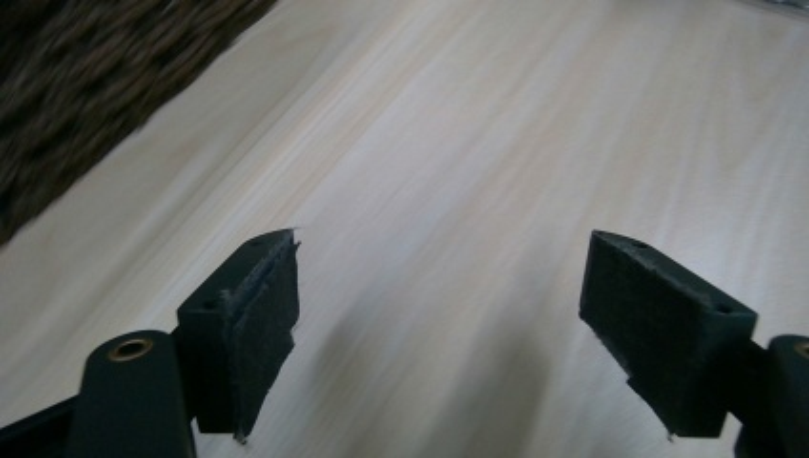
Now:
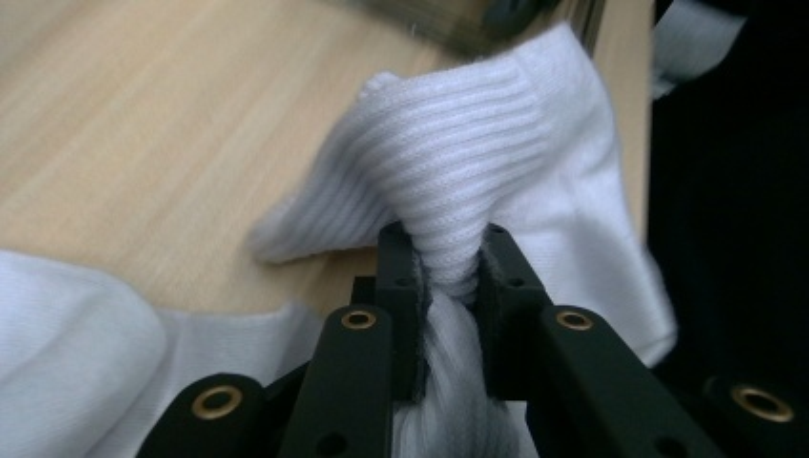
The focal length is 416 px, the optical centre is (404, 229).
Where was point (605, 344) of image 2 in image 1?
on the gripper
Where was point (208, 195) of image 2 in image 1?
[543, 82]
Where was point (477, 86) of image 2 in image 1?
out of view
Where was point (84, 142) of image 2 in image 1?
[455, 43]
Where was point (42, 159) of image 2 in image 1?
[432, 52]
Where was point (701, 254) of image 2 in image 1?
out of view
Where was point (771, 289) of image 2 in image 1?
out of view
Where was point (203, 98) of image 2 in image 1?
[529, 20]
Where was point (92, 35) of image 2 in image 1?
out of view
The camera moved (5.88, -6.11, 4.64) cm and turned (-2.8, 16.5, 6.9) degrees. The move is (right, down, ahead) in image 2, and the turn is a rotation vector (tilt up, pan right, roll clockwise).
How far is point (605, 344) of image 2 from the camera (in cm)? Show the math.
In image 1: it moves with the camera, so can't triangulate
Depth by eye ~ 6.3 cm
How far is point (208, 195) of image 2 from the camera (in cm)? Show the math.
In image 1: (543, 82)
Lens distortion: small
Corrected for the turn = (543, 82) rotated by (2.8, -16.5, -6.9) degrees = (401, 58)
Parallax in x = 401 - 208 = 193 px
Pixels from centre = 401 - 404 = -3 px
Depth = (focal length * move right - pixels from centre * move ahead) / parallax = (416 * 5.88 - (-3) * 4.64) / 193 = (2446.08 - (-13.92)) / 193 = 2460 / 193 = 12.7 cm
